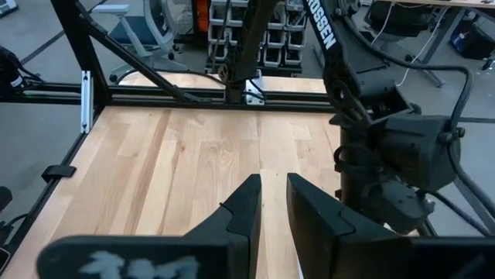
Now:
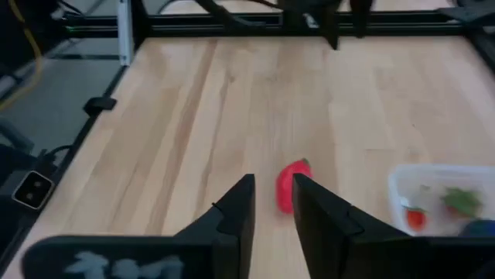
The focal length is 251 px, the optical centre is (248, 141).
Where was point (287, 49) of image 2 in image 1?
[229, 121]
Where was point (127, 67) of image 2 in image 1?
[86, 134]
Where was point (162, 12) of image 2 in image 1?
[119, 83]
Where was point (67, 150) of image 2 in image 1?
[23, 219]
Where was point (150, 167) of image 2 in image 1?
[108, 232]
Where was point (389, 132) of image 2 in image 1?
hidden
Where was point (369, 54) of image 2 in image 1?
[292, 127]
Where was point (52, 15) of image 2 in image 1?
[13, 82]
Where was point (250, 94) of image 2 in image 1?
[198, 161]
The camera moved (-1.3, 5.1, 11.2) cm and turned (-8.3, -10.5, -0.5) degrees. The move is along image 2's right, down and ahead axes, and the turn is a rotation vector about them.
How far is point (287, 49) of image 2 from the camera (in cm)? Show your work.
Same point in image 1: (229, 121)
Lens distortion: small
With the camera's turn undone = (229, 121) rotated by (8.3, 10.5, 0.5) degrees = (276, 84)
Disparity in y = 84 - 49 = 35 px
Pixels from centre = 84 - 141 = -57 px
Depth = (focal length * move down - pixels from centre * move ahead) / disparity = (251 * 5.1 - (-57) * 11.2) / 35 = (1280.1 - (-638.4)) / 35 = 1918.5 / 35 = 54.8 cm
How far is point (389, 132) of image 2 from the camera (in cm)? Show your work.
Same point in image 1: hidden, so can't triangulate
Depth: about 39.8 cm
